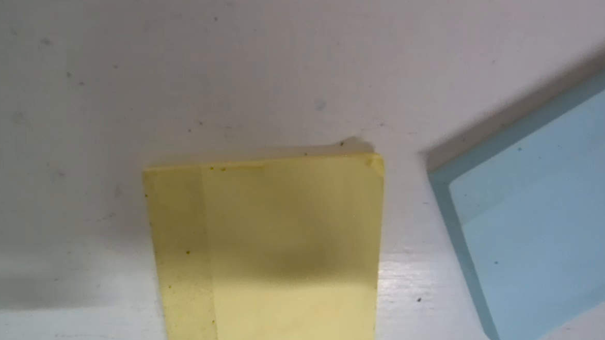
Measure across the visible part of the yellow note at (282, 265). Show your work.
Actual size: about 7.7 cm
Endpoints: (158, 281), (379, 253)
Apparent size = sqrt((379 - 158)^2 + (281 - 253)^2) = 223 px
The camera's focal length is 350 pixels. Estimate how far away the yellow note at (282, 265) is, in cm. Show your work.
Depth = focal length * actual size / apparent size = 350 * 7.7 / 223 = 12.1 cm
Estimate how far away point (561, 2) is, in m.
0.107
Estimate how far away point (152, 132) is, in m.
0.107
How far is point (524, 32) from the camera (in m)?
0.109
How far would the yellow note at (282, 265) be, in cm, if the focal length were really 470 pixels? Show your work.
Depth = focal length * actual size / apparent size = 470 * 7.7 / 223 = 16.2 cm
